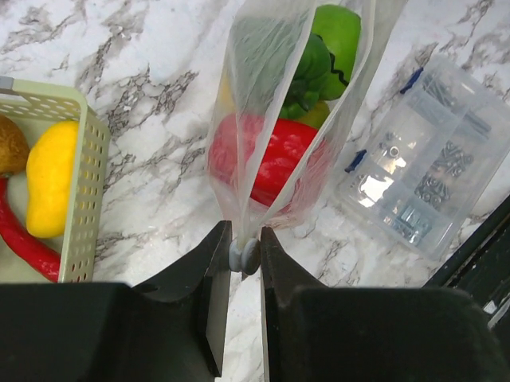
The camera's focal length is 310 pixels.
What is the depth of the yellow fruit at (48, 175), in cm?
30.7
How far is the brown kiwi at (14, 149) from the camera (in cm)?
32.2
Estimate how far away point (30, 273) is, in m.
0.335
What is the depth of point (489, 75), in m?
0.403
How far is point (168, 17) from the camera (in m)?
0.367
